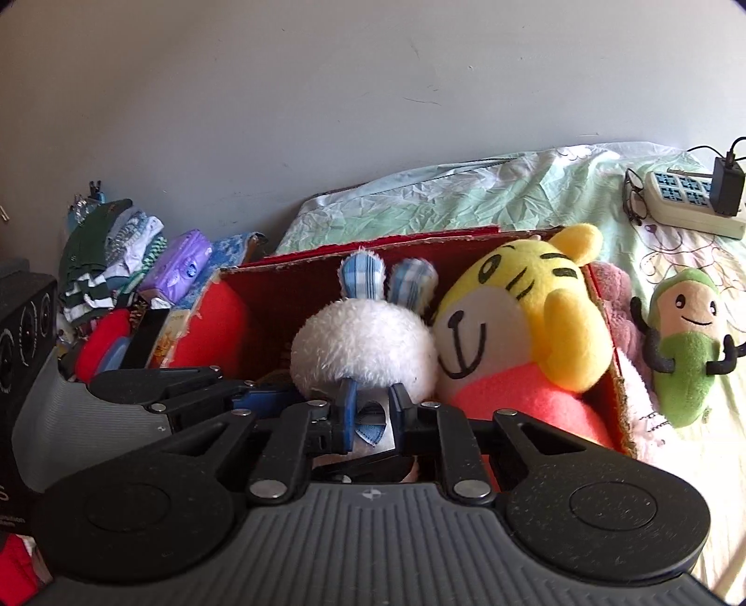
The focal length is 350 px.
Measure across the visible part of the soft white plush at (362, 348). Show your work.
True size ~ 7.4 cm
Edge pixels: (292, 345), (436, 353)
Size in the image = sqrt((436 - 292)**2 + (353 - 345)**2) = 144 px
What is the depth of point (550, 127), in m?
0.473
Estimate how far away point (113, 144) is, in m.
0.594
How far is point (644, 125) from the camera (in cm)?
41.0
